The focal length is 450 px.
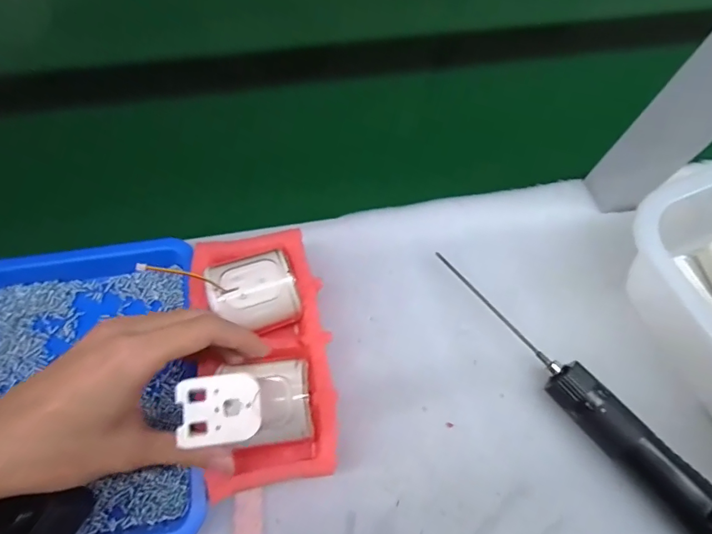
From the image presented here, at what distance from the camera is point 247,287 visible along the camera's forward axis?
30.8cm

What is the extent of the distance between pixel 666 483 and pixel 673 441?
5.2cm

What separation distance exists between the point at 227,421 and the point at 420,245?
26.2 centimetres

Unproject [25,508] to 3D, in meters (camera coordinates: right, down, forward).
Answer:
(-0.173, 0.126, 0.233)

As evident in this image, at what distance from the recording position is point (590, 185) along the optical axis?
0.433 metres

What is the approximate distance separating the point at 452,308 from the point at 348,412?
0.404 feet

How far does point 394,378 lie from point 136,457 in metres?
0.189

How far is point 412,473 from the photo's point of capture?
32.5 cm

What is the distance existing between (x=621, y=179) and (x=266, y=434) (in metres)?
0.356

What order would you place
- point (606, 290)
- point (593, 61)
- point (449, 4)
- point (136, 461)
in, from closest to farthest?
1. point (136, 461)
2. point (606, 290)
3. point (593, 61)
4. point (449, 4)

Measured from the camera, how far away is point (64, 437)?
0.704ft

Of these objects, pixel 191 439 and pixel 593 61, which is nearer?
pixel 191 439

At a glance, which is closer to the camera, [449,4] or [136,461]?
[136,461]

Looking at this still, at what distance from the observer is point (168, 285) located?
14.42 inches

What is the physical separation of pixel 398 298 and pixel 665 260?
201 millimetres

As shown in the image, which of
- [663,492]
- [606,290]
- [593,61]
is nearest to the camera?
[663,492]

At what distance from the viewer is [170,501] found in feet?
0.996

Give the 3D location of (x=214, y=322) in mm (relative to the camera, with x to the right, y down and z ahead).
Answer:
(-82, 32, 257)

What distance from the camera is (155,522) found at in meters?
0.298

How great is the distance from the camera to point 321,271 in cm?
37.9

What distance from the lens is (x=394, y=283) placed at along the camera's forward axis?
0.388 metres

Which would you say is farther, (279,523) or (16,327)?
(16,327)

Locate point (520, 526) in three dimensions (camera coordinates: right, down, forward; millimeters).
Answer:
(115, 183, 313)
